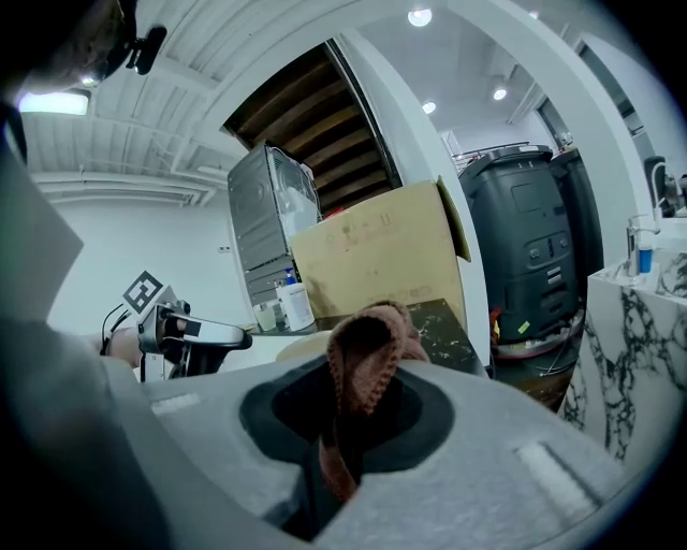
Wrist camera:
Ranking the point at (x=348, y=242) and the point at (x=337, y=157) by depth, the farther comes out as the point at (x=337, y=157).
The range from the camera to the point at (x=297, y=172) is 116 centimetres.
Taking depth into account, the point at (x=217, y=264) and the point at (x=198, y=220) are 76 centimetres apart.
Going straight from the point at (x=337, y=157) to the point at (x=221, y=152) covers 140 centimetres.
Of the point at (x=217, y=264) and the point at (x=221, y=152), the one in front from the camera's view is the point at (x=221, y=152).
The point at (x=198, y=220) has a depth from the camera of 192 centimetres.
